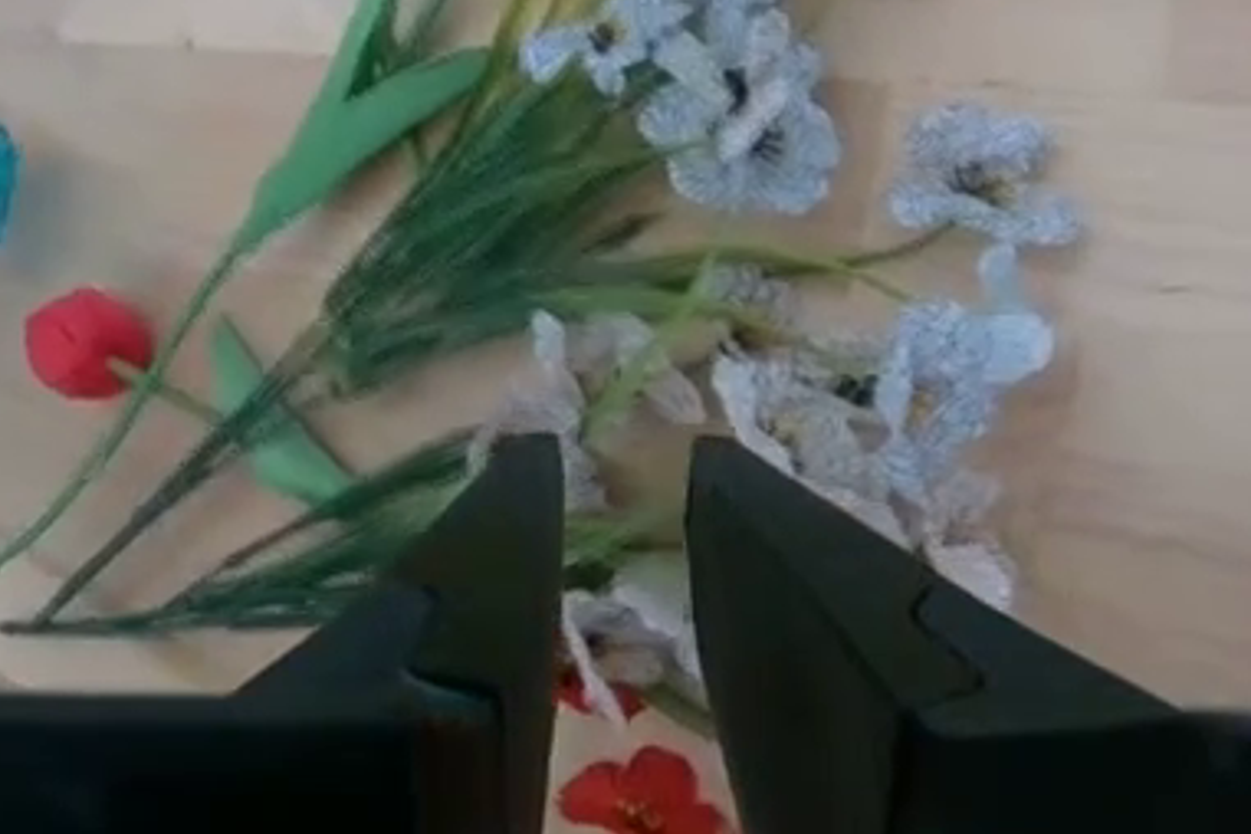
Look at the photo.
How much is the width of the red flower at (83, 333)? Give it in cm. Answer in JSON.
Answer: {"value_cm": 3.5}
